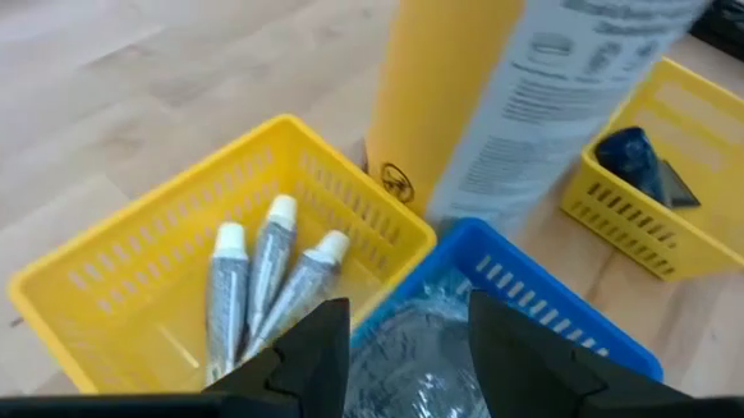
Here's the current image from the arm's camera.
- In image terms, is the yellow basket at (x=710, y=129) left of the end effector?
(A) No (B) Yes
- A
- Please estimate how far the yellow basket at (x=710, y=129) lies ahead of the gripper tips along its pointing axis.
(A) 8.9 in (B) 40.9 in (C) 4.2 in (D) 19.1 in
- A
